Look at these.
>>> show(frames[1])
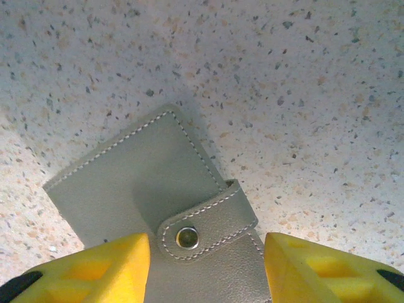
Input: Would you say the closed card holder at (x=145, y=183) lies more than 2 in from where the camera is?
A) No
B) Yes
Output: B
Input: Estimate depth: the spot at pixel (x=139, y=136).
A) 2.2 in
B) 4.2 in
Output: B
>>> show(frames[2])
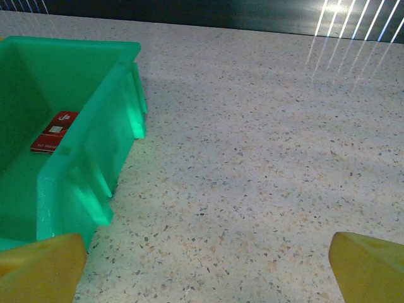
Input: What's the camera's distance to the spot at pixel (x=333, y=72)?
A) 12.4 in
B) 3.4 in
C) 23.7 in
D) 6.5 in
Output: A
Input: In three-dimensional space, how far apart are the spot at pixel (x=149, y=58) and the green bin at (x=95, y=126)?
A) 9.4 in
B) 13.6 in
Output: A
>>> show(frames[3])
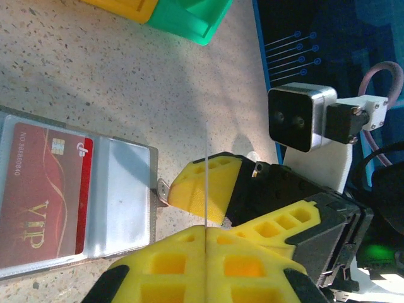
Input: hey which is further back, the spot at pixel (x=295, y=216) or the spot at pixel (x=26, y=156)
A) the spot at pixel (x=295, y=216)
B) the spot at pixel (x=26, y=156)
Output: B
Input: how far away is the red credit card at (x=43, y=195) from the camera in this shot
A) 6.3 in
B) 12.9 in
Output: A
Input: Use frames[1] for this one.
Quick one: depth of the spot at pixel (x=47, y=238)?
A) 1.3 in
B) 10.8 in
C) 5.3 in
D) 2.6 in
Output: C
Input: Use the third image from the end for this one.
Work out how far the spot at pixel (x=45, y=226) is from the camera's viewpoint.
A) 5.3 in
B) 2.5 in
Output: A
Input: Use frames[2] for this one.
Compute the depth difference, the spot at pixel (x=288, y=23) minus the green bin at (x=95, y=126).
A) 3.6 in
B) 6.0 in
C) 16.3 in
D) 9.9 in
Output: D
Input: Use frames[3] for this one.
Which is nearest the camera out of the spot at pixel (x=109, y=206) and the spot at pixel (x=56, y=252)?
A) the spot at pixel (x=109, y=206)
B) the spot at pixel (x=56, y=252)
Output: B
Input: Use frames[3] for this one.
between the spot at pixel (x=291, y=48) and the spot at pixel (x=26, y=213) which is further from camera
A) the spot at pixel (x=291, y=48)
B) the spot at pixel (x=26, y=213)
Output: A
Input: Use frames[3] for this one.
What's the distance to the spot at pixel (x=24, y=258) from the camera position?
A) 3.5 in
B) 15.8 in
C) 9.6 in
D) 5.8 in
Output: D
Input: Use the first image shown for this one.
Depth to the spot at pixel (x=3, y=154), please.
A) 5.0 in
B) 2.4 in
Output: A
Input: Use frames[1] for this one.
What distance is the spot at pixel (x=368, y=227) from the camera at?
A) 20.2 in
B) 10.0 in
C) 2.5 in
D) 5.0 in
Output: D
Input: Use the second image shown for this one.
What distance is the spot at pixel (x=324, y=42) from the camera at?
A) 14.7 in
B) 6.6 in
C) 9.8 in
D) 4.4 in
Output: A
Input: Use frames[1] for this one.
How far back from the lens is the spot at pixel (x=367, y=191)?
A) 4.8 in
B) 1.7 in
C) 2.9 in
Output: A
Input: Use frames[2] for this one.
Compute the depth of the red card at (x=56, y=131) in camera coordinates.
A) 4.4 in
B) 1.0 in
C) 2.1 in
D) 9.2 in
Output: D
